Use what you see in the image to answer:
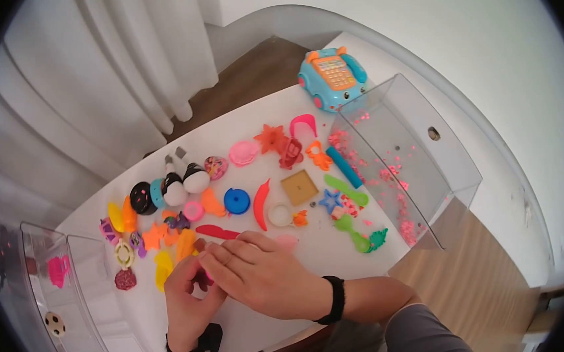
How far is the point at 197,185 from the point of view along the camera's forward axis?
0.346 metres

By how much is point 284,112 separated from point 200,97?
110.6 cm

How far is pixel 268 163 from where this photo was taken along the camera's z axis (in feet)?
1.305

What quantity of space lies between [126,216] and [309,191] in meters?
0.380

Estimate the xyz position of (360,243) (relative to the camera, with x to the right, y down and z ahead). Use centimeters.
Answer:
(15.1, 13.0, 35.4)

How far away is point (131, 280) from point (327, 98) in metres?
0.581

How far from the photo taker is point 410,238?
0.354m

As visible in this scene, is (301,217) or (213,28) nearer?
(301,217)

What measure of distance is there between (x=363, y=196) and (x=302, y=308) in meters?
0.255

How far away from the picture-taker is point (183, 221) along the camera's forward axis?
34.0 centimetres

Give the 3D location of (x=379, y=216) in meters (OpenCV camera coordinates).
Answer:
(0.200, 0.083, 0.376)

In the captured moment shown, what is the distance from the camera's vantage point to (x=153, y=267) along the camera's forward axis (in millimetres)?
305

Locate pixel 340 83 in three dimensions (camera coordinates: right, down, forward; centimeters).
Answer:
(12.6, -19.9, 39.2)

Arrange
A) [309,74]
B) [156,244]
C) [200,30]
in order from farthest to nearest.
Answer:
[200,30] → [309,74] → [156,244]

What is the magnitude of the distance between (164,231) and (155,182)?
9.8 cm

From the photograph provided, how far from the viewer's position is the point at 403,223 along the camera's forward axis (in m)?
0.364

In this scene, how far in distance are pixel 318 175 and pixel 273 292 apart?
249mm

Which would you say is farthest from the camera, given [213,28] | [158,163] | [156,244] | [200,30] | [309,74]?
[213,28]

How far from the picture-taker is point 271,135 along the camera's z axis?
0.414 m

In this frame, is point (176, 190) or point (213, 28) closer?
point (176, 190)

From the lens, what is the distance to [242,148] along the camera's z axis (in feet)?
1.317

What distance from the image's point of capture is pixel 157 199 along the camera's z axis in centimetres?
32.3

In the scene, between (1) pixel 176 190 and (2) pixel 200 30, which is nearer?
(1) pixel 176 190
